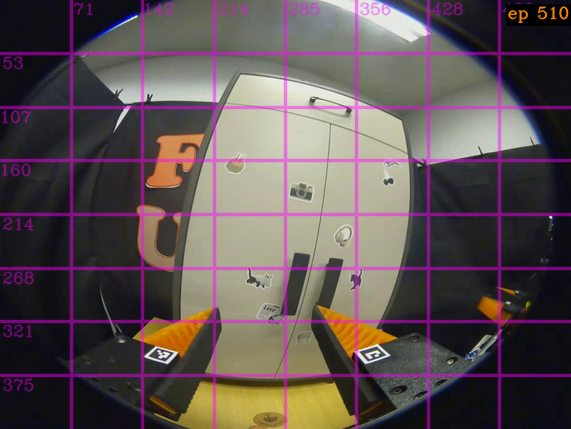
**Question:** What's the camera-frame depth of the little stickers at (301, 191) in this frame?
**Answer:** Depth: 37.3 cm.

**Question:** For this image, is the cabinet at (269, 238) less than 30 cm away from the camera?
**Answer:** no

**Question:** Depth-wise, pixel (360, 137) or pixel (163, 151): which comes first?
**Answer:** Pixel (360, 137), by the look of it.

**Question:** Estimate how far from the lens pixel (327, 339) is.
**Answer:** Around 9.3 cm.

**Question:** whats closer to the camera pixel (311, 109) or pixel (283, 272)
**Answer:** Should be pixel (283, 272).

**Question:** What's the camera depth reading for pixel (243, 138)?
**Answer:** 36.4 cm from the camera.

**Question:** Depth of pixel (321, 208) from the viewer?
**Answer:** I'd estimate 37.7 cm.

